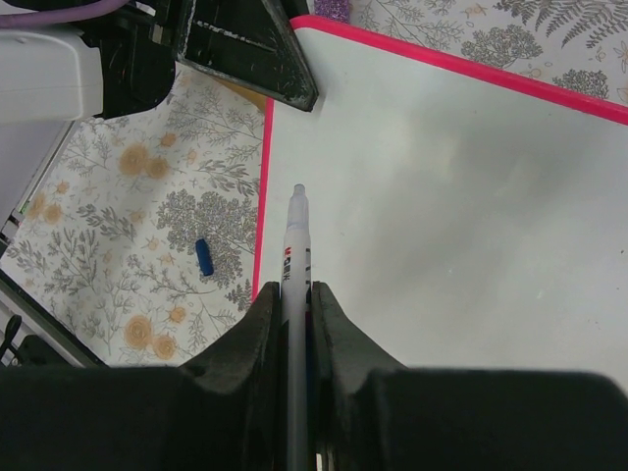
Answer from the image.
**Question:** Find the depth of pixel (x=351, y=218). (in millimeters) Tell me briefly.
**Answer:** The z-distance from the camera to pixel (x=351, y=218) is 269 mm.

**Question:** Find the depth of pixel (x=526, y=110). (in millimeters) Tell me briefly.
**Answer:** The z-distance from the camera to pixel (x=526, y=110) is 189 mm.

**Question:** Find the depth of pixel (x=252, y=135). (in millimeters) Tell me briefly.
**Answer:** The z-distance from the camera to pixel (x=252, y=135) is 500 mm.

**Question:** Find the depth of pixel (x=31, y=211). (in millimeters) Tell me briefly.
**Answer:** The z-distance from the camera to pixel (x=31, y=211) is 577 mm.

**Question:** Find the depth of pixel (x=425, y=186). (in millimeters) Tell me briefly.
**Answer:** The z-distance from the camera to pixel (x=425, y=186) is 231 mm.

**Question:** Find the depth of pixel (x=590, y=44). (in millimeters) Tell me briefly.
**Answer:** The z-distance from the camera to pixel (x=590, y=44) is 417 mm.

